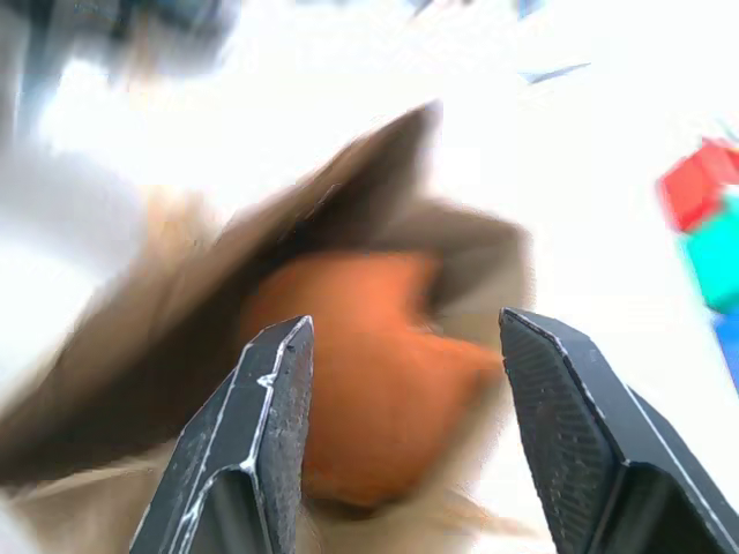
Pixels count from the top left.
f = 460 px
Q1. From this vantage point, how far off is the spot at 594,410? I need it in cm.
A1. 6.4 cm

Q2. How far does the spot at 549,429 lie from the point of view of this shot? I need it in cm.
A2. 7.5 cm

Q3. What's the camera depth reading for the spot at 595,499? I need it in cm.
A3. 6.2 cm

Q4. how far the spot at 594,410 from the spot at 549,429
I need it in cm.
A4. 1.4 cm

